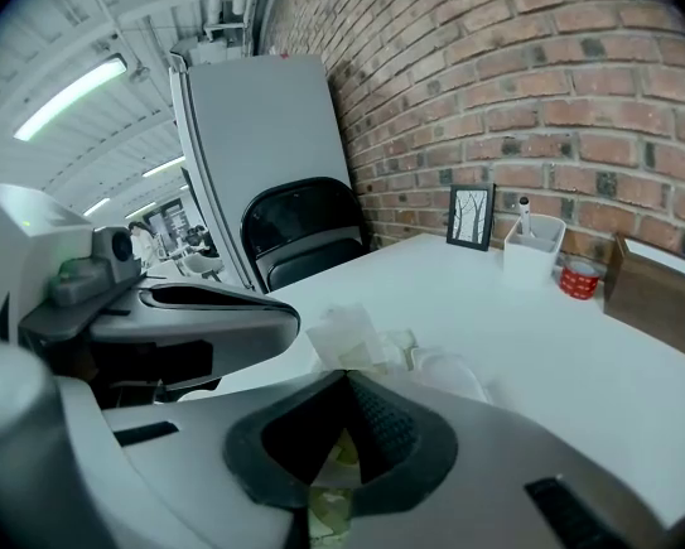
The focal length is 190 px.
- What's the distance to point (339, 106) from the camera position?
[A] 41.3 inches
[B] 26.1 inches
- [B]
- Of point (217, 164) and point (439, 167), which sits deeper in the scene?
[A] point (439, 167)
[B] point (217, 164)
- [B]
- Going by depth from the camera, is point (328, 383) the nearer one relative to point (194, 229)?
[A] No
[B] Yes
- [B]
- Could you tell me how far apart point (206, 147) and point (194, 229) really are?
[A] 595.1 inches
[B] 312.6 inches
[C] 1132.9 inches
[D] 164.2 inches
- [D]
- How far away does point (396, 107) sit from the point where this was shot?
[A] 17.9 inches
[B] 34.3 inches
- [A]
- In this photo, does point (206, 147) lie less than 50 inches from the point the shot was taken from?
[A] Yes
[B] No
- [A]
